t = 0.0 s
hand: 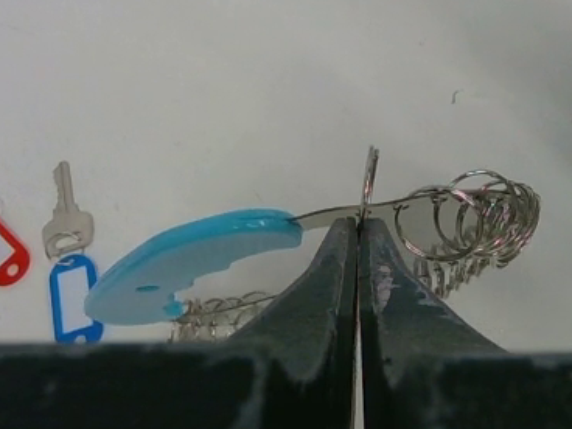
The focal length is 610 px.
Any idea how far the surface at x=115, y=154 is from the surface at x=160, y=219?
About 48 mm, straight-line.
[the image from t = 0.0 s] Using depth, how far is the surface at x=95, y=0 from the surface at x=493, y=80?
Straight line: 248 mm.
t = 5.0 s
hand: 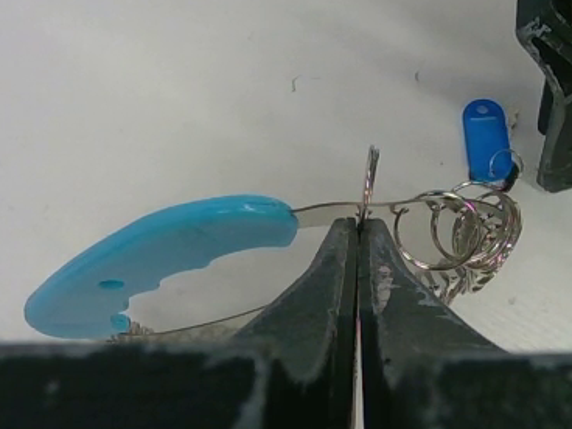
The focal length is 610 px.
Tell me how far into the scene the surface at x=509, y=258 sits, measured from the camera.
279 mm from the camera.
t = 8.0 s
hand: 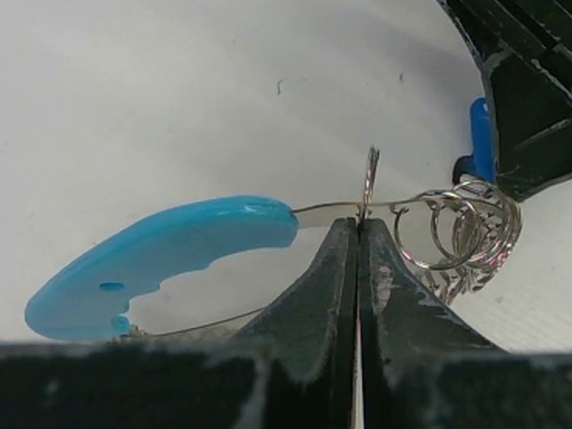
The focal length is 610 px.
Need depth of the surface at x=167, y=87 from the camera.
335 mm from the camera.
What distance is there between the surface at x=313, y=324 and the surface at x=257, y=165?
Close to 231 mm.
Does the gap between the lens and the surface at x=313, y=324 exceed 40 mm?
yes
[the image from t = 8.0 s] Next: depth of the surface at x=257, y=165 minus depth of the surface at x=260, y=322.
Just about 223 mm.
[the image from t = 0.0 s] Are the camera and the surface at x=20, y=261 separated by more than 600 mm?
no
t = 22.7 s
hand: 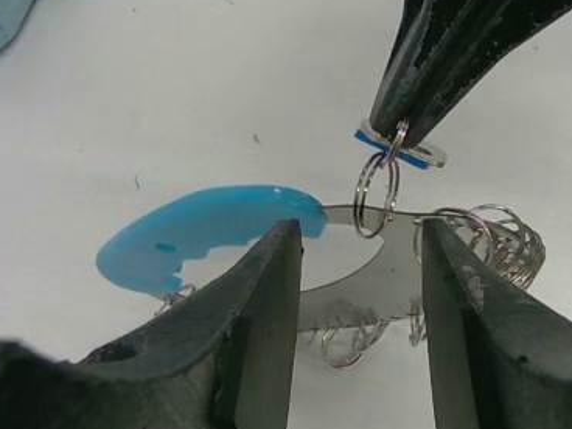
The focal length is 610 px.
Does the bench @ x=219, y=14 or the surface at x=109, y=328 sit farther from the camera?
The bench @ x=219, y=14 is the more distant one.
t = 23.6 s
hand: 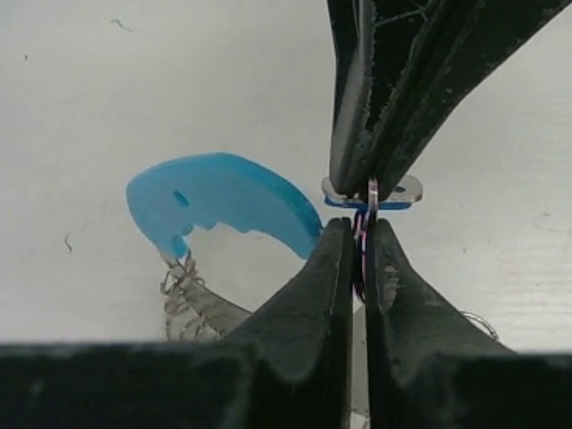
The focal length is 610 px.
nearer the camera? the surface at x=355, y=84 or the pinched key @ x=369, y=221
It looks like the surface at x=355, y=84 is nearer.
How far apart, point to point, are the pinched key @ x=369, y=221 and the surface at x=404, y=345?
I get 62 mm.
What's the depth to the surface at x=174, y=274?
The camera is 299 mm from the surface at x=174, y=274.
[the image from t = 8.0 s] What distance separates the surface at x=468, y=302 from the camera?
Around 276 mm.
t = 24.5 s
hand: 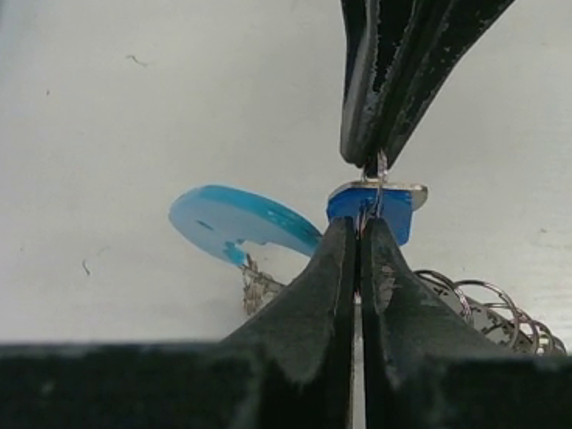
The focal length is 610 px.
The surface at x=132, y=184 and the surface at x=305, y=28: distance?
About 140 mm apart.
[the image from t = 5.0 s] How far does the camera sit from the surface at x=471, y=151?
Looks like 297 mm.
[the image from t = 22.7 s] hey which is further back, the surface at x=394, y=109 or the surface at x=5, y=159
My answer is the surface at x=5, y=159.
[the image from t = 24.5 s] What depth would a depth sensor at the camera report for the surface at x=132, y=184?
About 357 mm from the camera.
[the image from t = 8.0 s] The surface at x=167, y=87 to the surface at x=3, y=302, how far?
It's about 130 mm.
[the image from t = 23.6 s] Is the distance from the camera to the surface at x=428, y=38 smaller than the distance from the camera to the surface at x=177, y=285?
yes
